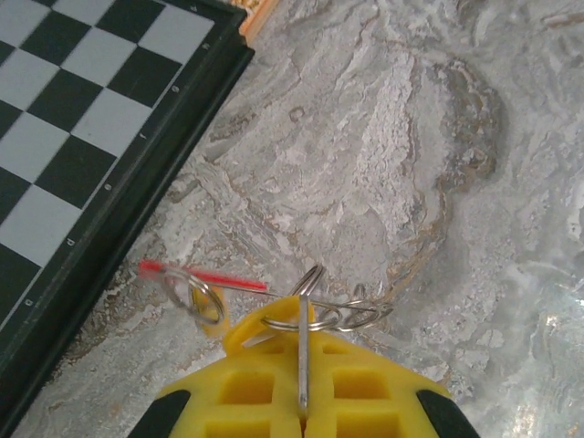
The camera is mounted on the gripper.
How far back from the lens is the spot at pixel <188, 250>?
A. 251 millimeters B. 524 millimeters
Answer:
A
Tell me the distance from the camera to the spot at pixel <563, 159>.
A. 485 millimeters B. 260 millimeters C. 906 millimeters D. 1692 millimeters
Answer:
B
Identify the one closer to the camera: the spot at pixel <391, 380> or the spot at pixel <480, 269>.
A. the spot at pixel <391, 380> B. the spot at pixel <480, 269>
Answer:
A
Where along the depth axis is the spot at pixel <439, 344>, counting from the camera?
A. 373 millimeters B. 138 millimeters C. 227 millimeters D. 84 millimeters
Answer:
C
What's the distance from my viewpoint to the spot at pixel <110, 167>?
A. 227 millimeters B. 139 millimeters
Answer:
A
